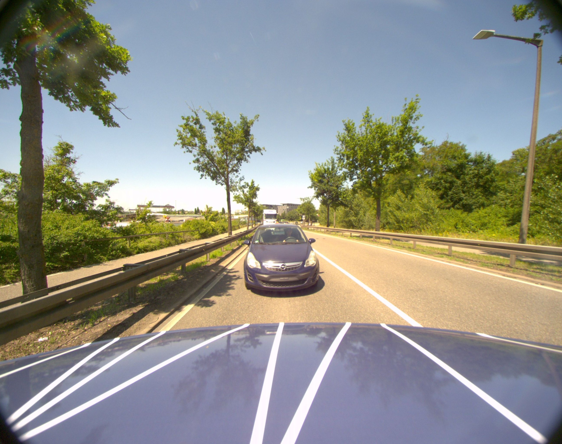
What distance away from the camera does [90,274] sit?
6.02 m

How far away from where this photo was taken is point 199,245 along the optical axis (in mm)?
13283

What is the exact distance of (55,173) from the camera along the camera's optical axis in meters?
8.76

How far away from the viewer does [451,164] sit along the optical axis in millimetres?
24286

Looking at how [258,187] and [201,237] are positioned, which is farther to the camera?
[258,187]

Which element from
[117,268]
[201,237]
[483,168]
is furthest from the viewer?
[483,168]

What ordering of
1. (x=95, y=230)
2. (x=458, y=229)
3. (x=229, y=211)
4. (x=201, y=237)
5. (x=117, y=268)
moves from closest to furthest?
(x=117, y=268), (x=95, y=230), (x=229, y=211), (x=201, y=237), (x=458, y=229)

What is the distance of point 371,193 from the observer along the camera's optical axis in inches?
552

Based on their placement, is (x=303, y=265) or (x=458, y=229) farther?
(x=458, y=229)

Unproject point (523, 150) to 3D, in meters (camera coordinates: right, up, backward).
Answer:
(41.37, 12.64, -33.77)

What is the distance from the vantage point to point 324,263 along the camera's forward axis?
7615 mm

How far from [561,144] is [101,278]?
2692cm

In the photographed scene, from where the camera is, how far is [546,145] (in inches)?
570

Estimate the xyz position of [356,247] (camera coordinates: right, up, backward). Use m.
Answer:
(4.54, -1.42, -12.04)

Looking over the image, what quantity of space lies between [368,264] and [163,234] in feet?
36.9

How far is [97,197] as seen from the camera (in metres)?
9.52

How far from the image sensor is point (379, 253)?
9.42 m

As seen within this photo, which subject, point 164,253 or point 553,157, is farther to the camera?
point 553,157

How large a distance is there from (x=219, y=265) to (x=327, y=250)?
6141mm

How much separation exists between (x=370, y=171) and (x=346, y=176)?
1.98 m

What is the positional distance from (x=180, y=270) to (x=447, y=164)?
31355 mm

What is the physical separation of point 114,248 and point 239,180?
8.28 meters

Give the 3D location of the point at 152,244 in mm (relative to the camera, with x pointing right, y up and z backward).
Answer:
(-6773, -1072, -10326)
